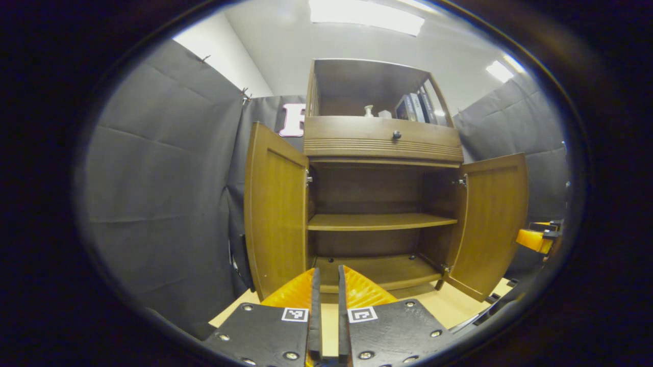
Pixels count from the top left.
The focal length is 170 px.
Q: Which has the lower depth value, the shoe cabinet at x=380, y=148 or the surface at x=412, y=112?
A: The shoe cabinet at x=380, y=148
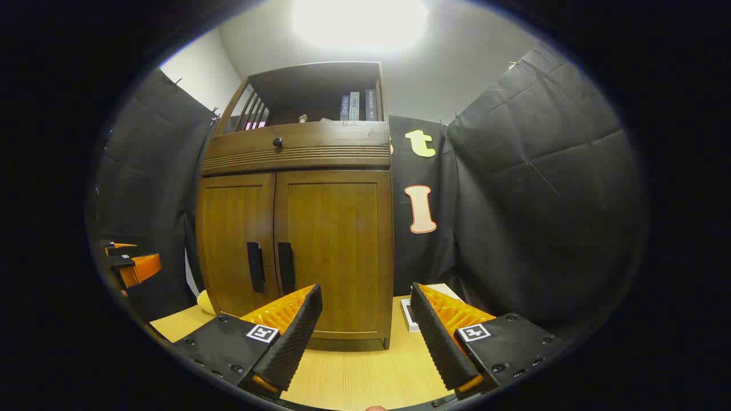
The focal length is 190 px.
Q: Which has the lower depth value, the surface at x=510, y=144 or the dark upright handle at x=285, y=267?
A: The dark upright handle at x=285, y=267
